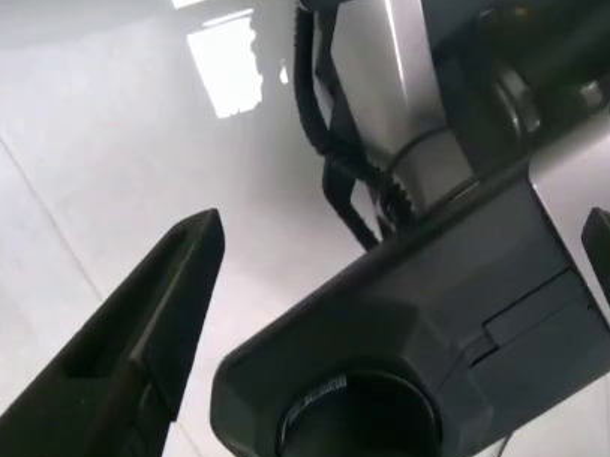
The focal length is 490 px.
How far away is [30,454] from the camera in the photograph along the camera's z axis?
0.231 feet

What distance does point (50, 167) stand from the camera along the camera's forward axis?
63.3 centimetres

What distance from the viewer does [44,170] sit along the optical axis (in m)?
0.634

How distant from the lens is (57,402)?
7.8 cm

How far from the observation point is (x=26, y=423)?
0.076 m

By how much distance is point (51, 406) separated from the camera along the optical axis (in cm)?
7.7
